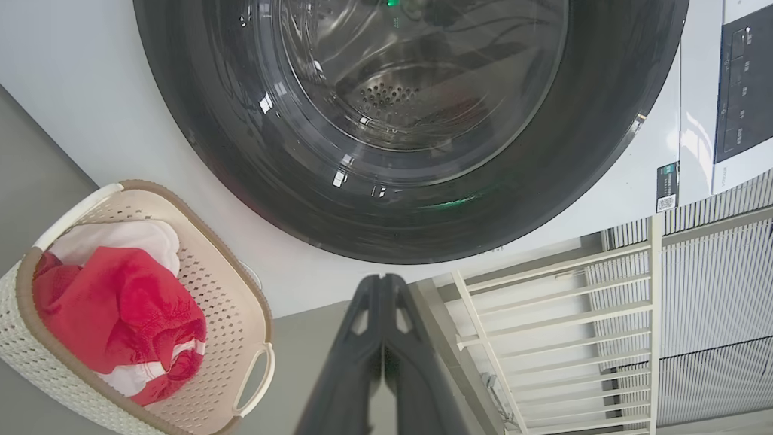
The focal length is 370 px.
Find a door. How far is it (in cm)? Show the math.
Pixel: (622, 114)
Edge pixels: (171, 113), (649, 113)
Apparent span = 649 - 171 = 478 px
True span ≈ 47.8 cm
Depth = focal length · true span / apparent span = 370 · 47.8 / 478 = 37.0 cm
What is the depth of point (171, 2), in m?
0.323
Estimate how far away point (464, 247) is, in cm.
44.2
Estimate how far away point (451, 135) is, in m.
0.432
